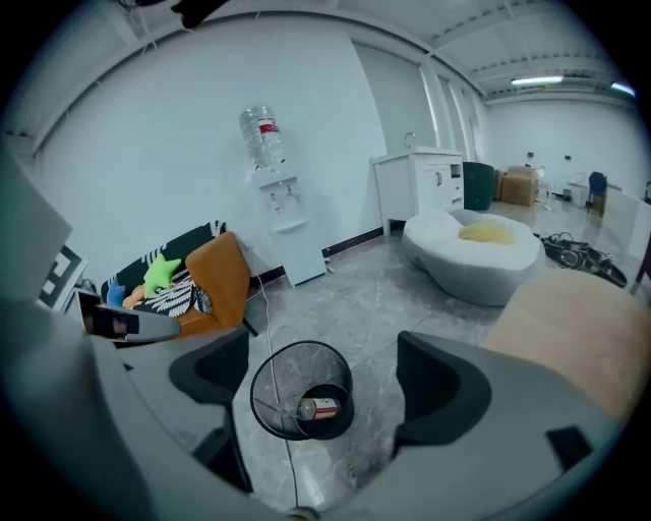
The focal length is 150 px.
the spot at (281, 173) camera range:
84 cm
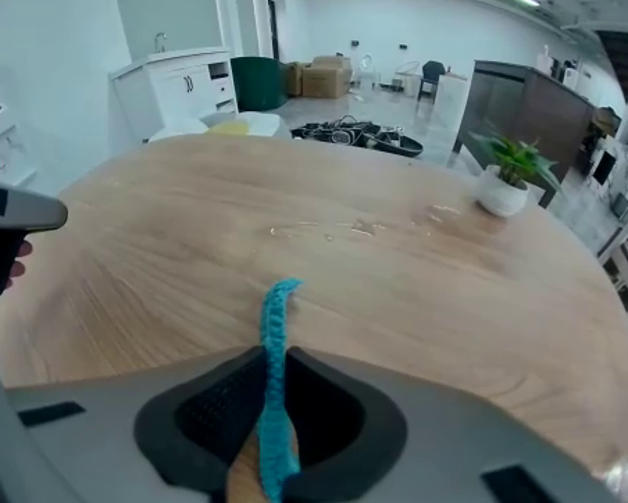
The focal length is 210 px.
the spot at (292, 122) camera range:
197 cm
